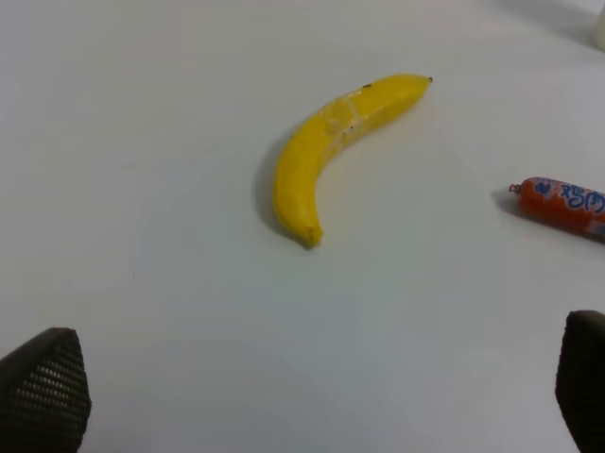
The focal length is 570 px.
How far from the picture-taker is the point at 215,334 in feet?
1.216

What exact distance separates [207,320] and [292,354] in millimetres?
60

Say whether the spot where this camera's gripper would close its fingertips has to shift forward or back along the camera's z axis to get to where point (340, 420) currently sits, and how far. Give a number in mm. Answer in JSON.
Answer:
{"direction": "forward", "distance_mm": 223}

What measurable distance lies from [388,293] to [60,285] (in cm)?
21.9

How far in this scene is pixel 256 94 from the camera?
0.489 meters

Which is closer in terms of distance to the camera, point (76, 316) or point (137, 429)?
point (137, 429)

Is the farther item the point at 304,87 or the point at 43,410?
the point at 304,87

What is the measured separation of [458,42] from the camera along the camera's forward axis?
1.720 ft

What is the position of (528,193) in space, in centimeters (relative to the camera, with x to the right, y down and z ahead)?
(15.8, -2.4, 41.1)

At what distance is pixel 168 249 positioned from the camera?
40.4 cm

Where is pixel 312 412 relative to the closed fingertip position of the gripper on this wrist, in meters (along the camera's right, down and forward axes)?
(0.001, 0.083, 0.225)

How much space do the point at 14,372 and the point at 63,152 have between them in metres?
0.388

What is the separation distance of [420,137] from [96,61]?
28.6 cm

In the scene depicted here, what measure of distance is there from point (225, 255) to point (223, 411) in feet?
0.356

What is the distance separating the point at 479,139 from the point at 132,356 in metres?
0.307

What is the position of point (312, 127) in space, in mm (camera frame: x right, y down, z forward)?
(5, -76, 435)

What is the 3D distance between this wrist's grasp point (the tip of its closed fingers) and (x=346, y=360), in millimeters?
251

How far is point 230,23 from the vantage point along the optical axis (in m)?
0.539

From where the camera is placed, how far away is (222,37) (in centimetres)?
52.8

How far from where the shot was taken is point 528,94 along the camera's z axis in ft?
1.606

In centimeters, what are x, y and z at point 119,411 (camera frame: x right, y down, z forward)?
(-10.9, 10.8, 34.2)

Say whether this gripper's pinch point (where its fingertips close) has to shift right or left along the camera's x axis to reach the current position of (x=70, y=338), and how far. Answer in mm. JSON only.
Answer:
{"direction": "left", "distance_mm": 50}

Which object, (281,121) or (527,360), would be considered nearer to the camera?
(527,360)

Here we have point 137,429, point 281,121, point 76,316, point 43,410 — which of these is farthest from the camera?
point 281,121

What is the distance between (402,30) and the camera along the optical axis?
533mm

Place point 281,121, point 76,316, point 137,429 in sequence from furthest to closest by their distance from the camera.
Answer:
point 281,121 → point 76,316 → point 137,429

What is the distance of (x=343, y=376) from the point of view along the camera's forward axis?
1.175 feet
